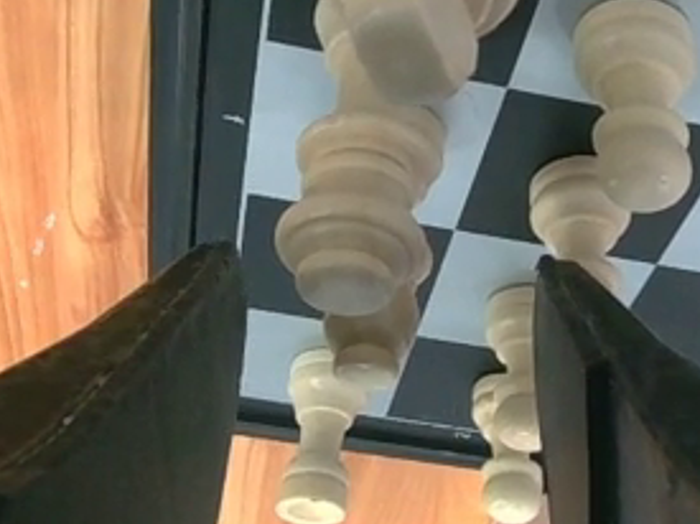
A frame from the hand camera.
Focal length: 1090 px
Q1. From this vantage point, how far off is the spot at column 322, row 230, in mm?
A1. Approximately 116 mm.

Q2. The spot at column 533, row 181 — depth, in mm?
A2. Approximately 169 mm.

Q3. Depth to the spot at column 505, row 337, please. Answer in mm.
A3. Approximately 198 mm.

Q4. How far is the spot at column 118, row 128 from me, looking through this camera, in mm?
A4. Approximately 204 mm.

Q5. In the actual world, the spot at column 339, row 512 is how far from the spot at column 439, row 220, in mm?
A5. Approximately 62 mm.

